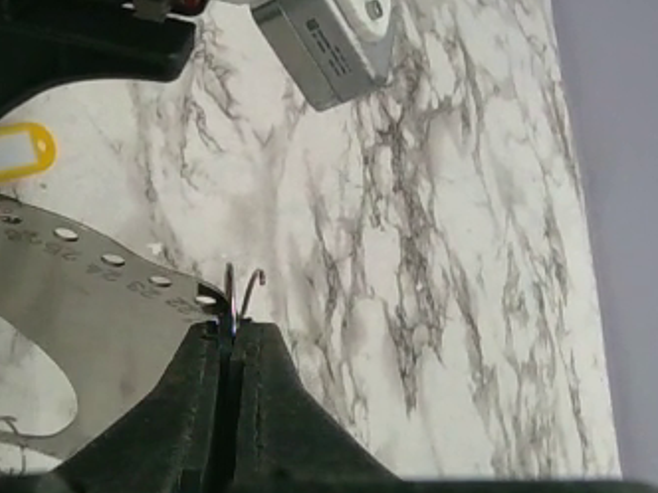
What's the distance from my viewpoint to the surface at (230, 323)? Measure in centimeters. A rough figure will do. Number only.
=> 14
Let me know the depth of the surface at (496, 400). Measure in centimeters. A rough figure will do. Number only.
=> 58
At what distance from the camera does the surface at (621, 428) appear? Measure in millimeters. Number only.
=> 743
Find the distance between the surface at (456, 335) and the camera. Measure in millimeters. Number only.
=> 562
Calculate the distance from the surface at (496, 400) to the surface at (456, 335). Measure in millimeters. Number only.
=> 63
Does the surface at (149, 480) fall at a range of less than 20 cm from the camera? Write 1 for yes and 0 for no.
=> 1
